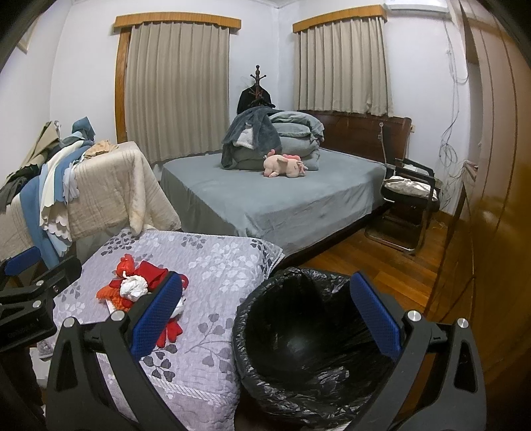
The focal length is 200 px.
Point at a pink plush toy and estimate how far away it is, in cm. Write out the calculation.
Pixel: (277, 165)
Opposite edges: (263, 163), (303, 163)
Apparent size = 303 - 263 = 40 px
True size ≈ 27.4 cm
Distance from the camera = focal length × true size / apparent size = 200 × 27.4 / 40 = 137.0 cm
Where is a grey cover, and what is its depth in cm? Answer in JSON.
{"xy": [192, 374], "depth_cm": 24.5}
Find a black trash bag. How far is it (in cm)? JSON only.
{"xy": [308, 358], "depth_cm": 39.4}
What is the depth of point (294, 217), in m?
1.035
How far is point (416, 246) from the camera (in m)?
1.248
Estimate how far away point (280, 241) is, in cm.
101.0
